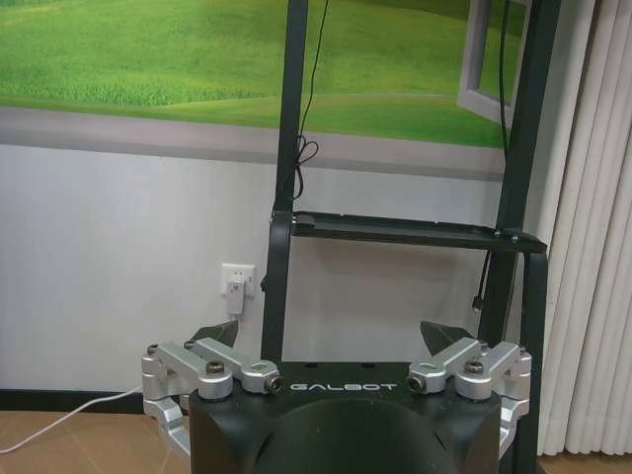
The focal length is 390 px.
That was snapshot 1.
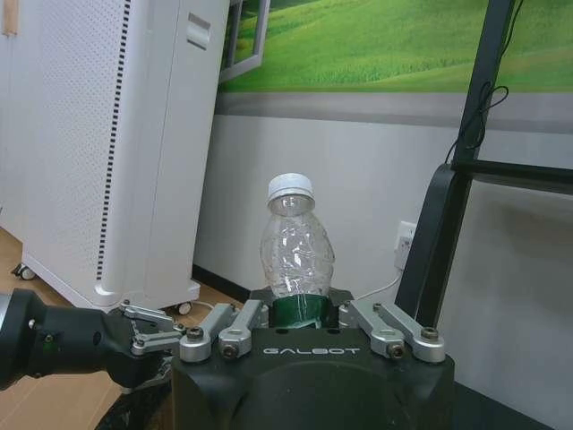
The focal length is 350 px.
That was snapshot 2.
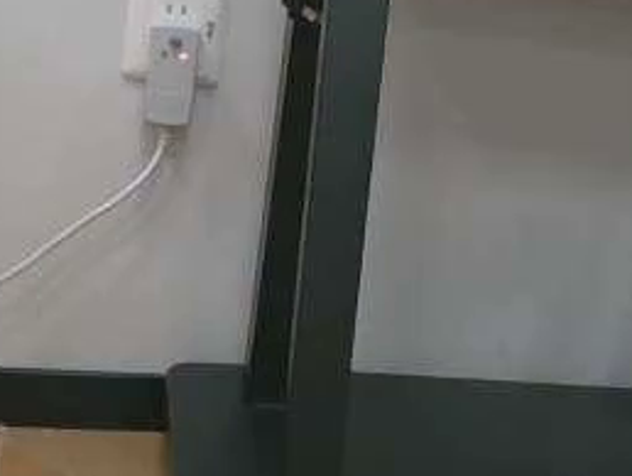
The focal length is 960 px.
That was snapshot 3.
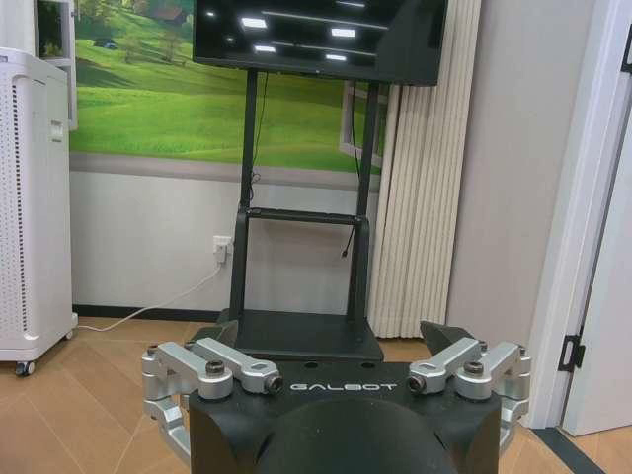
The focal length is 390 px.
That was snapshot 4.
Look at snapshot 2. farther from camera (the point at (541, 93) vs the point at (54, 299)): The point at (54, 299)
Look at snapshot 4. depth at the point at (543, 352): 123.6 cm
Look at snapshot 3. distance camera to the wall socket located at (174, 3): 84.9 cm
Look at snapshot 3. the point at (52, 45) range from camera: 84.3 cm
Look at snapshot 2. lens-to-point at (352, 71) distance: 103.6 cm
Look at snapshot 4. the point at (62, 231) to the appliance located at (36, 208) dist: 20.2 cm
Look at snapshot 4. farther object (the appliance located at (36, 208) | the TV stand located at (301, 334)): The TV stand
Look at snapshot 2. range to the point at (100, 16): 85.7 cm
